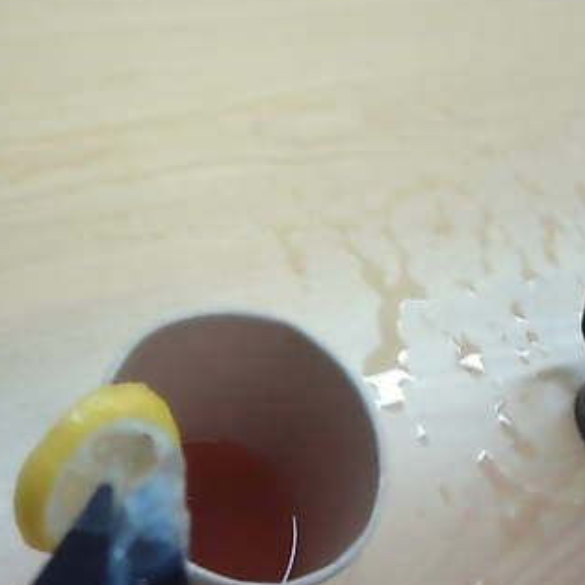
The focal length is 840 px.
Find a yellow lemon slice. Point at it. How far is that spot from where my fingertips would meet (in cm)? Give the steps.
Where the fingertips would meet: pixel (121, 520), depth ≈ 9.5 cm
Yellow lemon slice: pixel (116, 439), depth ≈ 19.7 cm
Forward = object depth - fingertip depth = 19.7 - 9.5 = 10.2 cm
Right of the fingertips ≈ -1.1 cm
Down from the fingertips ≈ 2.2 cm
Distance = sqrt(forward^2 + right^2 + down^2) = sqrt(10.2^2 + (-1.1)^2 + 2.2^2) = 10.5 cm
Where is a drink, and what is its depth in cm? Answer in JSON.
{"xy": [244, 513], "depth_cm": 25.9}
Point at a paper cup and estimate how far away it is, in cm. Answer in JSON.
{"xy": [247, 379], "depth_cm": 24.7}
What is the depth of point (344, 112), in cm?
46.7
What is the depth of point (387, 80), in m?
0.493
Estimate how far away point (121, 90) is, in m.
0.453
